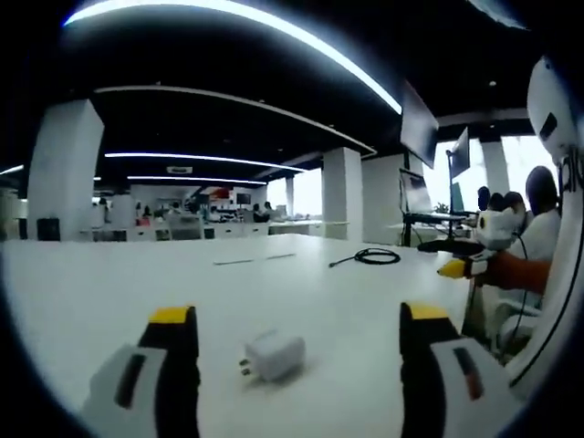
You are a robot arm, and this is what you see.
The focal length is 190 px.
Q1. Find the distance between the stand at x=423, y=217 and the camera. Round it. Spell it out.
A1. seventy-seven centimetres

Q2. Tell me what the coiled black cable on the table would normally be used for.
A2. It is normally used to carry power or data between devices.

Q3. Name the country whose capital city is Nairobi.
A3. Kenya

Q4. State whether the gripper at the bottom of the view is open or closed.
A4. The gripper is open.

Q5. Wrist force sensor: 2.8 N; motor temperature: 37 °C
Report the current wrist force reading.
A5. The wrist force sensor reads 2.8 N.

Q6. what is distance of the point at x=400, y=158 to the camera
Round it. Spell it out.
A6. four hundred sixty-four centimetres

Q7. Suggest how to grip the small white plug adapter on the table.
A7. Gently, by its sides, avoiding the prongs.

